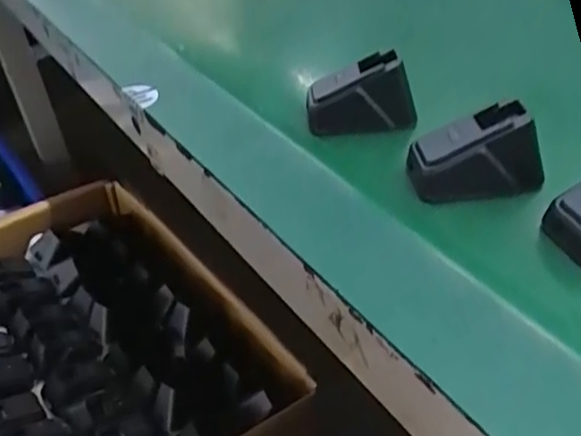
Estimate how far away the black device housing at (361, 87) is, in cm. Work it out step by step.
Edges: (306, 97), (412, 96)
Real size ~ 6.7 cm
Size in the image = sqrt((412 - 306)**2 + (97 - 96)**2) = 106 px
Focal length ~ 620 px
Depth = focal length * real size / size in the image = 620 * 6.7 / 106 = 39.2 cm
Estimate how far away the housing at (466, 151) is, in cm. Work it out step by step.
Edges: (406, 167), (538, 144)
Real size ~ 7.3 cm
Size in the image = sqrt((538 - 406)**2 + (167 - 144)**2) = 134 px
Depth = focal length * real size / size in the image = 620 * 7.3 / 134 = 33.8 cm
